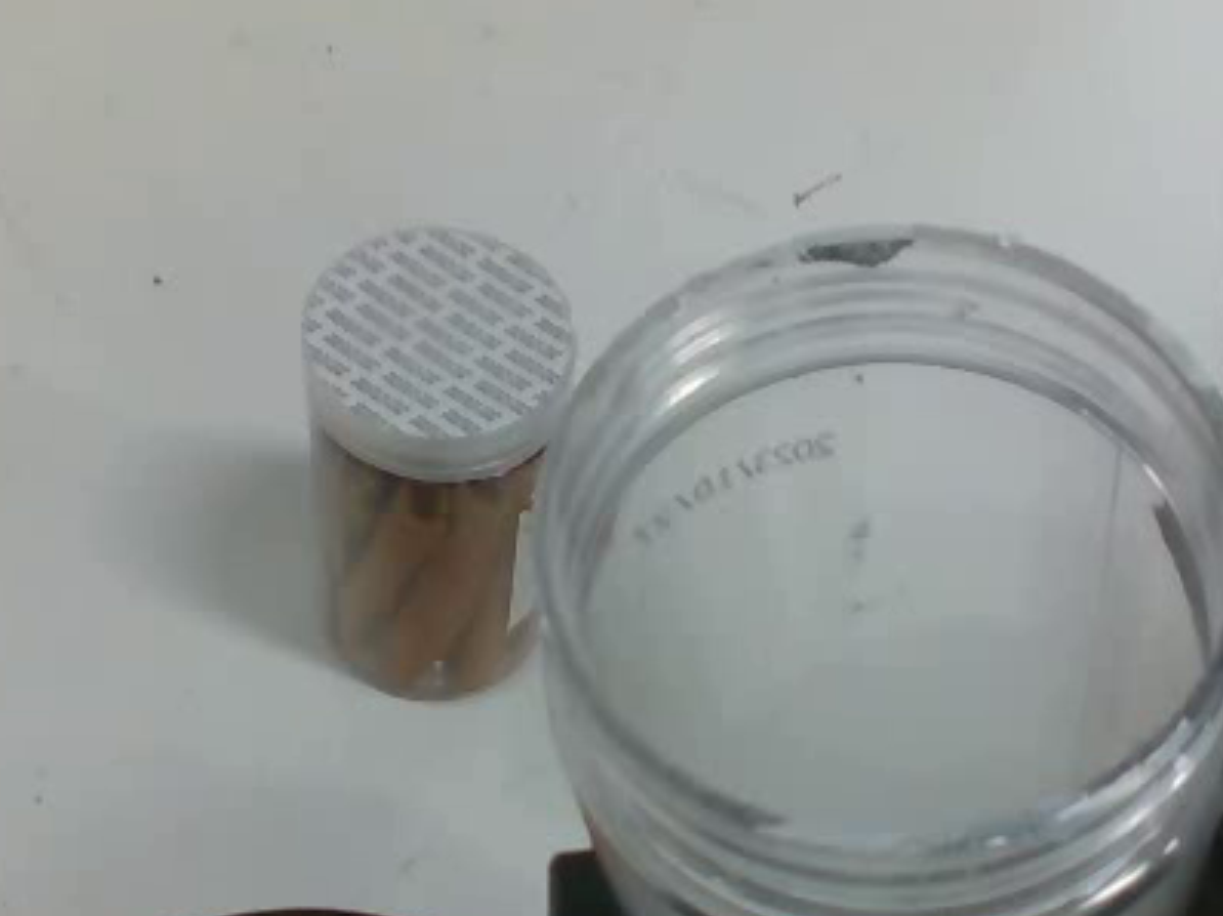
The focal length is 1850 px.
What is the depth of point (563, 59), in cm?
64.4
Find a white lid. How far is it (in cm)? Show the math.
Location: (434, 327)
Edge pixels: (305, 355), (573, 355)
Apparent size = 573 - 305 = 268 px
Physical size ≈ 6.1 cm
Depth = focal length * physical size / apparent size = 1850 * 6.1 / 268 = 42.1 cm
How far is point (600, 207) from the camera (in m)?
0.613
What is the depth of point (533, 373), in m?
0.424
